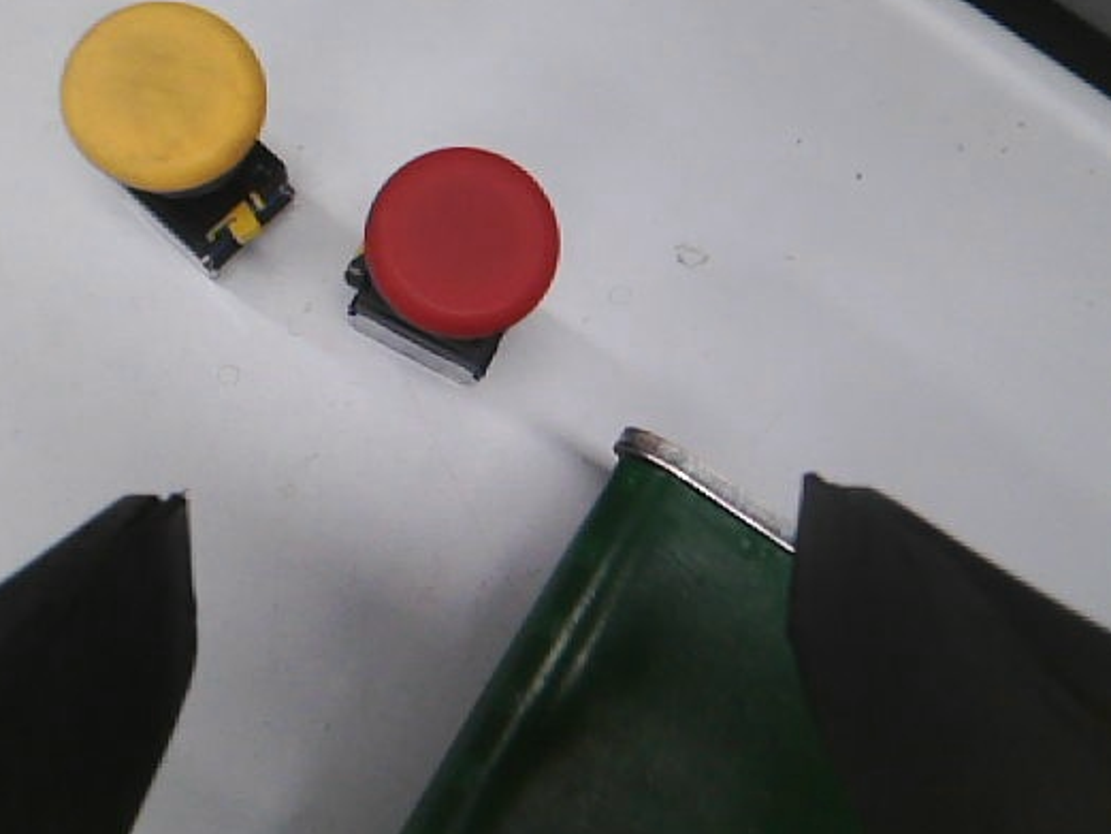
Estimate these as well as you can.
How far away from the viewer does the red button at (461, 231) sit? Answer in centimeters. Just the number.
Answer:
20.3
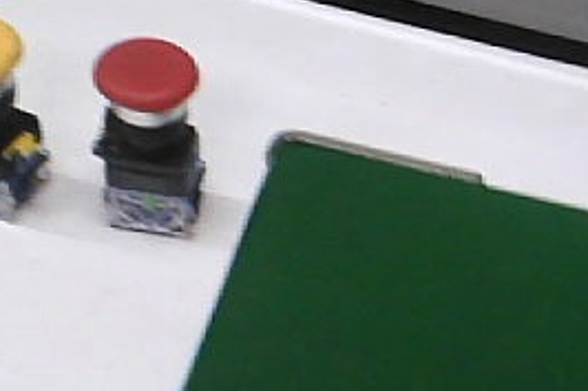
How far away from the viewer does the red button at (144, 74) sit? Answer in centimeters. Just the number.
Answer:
40.7
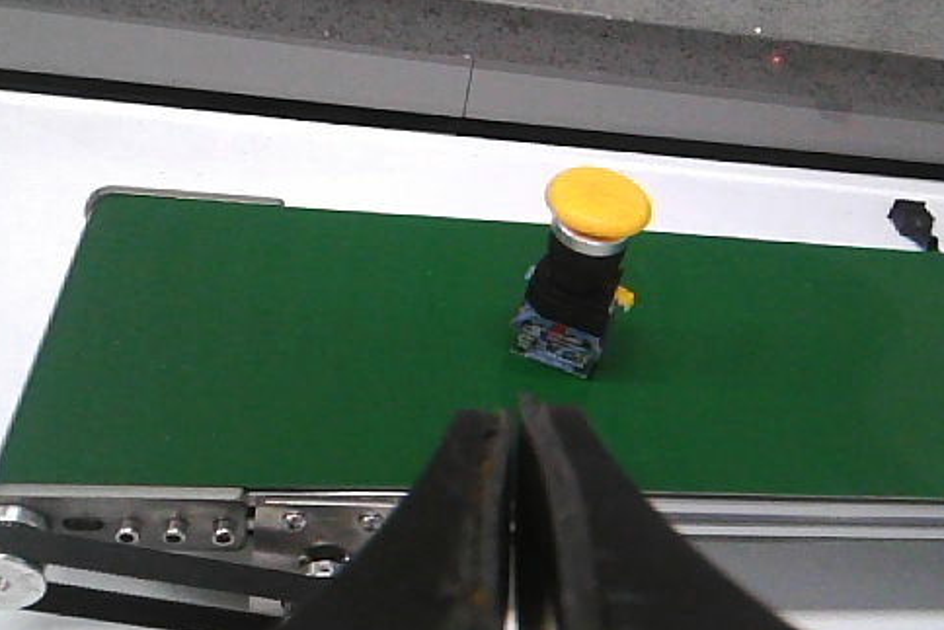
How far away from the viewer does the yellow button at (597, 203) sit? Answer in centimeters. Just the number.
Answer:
33.0
